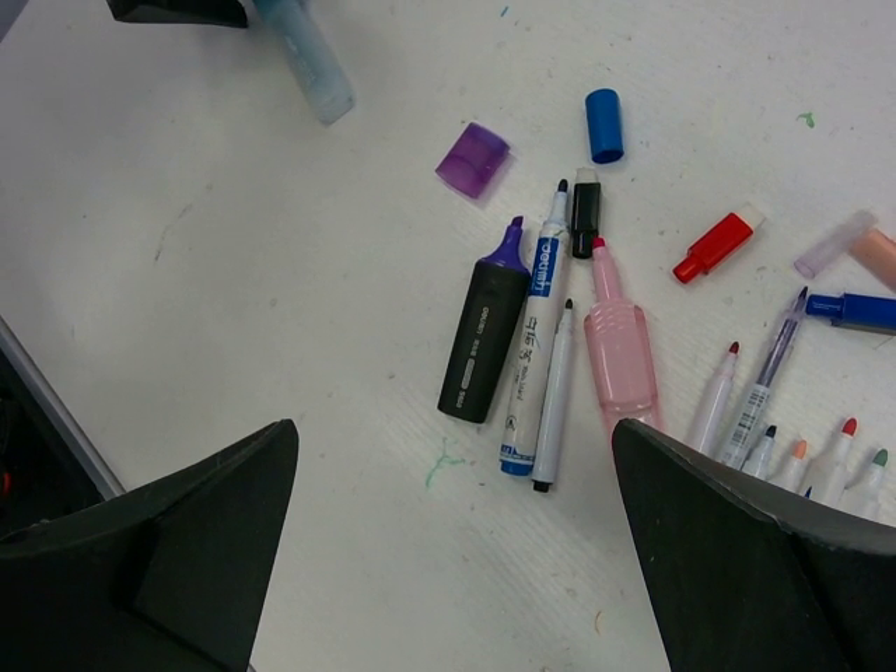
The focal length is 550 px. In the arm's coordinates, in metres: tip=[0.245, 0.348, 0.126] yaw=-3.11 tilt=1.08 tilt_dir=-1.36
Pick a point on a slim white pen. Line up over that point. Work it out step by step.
Slim white pen: at (553, 408)
Going straight down, the gripper lands at: (529, 421)
Gap right in the picture ≈ 0.010 m
Gap up in the picture ≈ 0.006 m
Picture right, in the arm's axes = (cos(yaw), sin(yaw)) = (cos(-3.11), sin(-3.11)) = (-1.000, -0.032)
Picture up, in the arm's axes = (-sin(yaw), cos(yaw)) = (0.032, -1.000)
Move = gap right × picture right + gap up × picture up = 0.010 × (-1.000, -0.032) + 0.006 × (0.032, -1.000) = (-0.010, -0.006) m
Target = tip + move = (0.245, 0.348) + (-0.010, -0.006) = (0.235, 0.342) m
Distance to move = √((-0.010)² + (-0.006)²) = 0.012 m
Lined up before the move (within 0.02 m)? 0.012 < 0.02, so yes
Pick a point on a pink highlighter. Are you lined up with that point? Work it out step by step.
Pink highlighter: at (618, 342)
Going straight down, the gripper lands at: (529, 421)
Gap right in the picture ≈ 0.040 m
Gap up in the picture ≈ 0.033 m
Picture right, in the arm's axes = (cos(yaw), sin(yaw)) = (cos(-3.11), sin(-3.11)) = (-1.000, -0.032)
Picture up, in the arm's axes = (-sin(yaw), cos(yaw)) = (0.032, -1.000)
Move = gap right × picture right + gap up × picture up = 0.040 × (-1.000, -0.032) + 0.033 × (0.032, -1.000) = (-0.039, -0.034) m
Target = tip + move = (0.245, 0.348) + (-0.039, -0.034) = (0.206, 0.314) m
Distance to move = √((-0.039)² + (-0.034)²) = 0.052 m
Lined up (within 0.02 m)? 0.052 ≥ 0.02, so no
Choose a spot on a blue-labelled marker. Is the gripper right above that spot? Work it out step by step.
Blue-labelled marker: at (536, 349)
Going straight down, the gripper lands at: (529, 421)
Gap right in the picture ≈ 0.005 m
Gap up in the picture ≈ 0.032 m
Picture right, in the arm's axes = (cos(yaw), sin(yaw)) = (cos(-3.11), sin(-3.11)) = (-1.000, -0.032)
Picture up, in the arm's axes = (-sin(yaw), cos(yaw)) = (0.032, -1.000)
Move = gap right × picture right + gap up × picture up = 0.005 × (-1.000, -0.032) + 0.032 × (0.032, -1.000) = (-0.004, -0.032) m
Target = tip + move = (0.245, 0.348) + (-0.004, -0.032) = (0.241, 0.316) m
Distance to move = √((-0.004)² + (-0.032)²) = 0.032 m
Lined up (within 0.02 m)? 0.032 ≥ 0.02, so no
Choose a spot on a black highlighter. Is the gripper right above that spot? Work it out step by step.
Black highlighter: at (486, 336)
Going straight down, the gripper lands at: (529, 421)
Gap right in the picture ≈ -0.018 m
Gap up in the picture ≈ 0.039 m
Picture right, in the arm's axes = (cos(yaw), sin(yaw)) = (cos(-3.11), sin(-3.11)) = (-1.000, -0.032)
Picture up, in the arm's axes = (-sin(yaw), cos(yaw)) = (0.032, -1.000)
Move = gap right × picture right + gap up × picture up = -0.018 × (-1.000, -0.032) + 0.039 × (0.032, -1.000) = (0.019, -0.038) m
Target = tip + move = (0.245, 0.348) + (0.019, -0.038) = (0.264, 0.310) m
Distance to move = √(0.019² + (-0.038)²) = 0.042 m
Lined up (within 0.02 m)? 0.042 ≥ 0.02, so no
